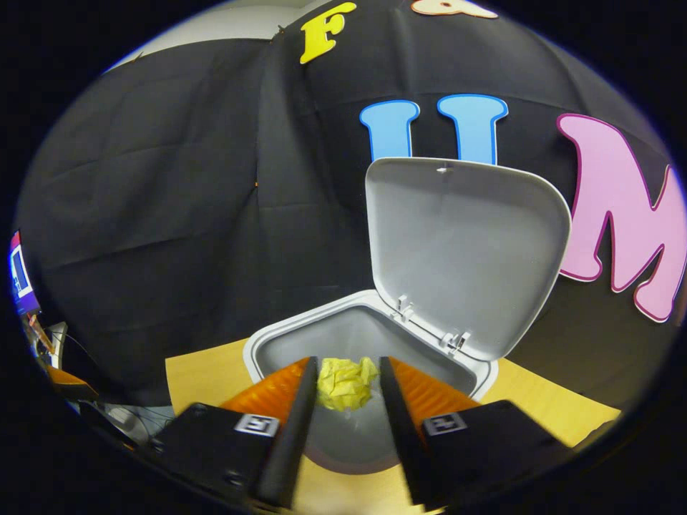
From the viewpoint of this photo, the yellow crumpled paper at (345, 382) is 12.5 cm away.
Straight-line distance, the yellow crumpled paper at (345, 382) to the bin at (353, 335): 20.9 cm.
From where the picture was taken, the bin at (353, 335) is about 32.8 cm away.
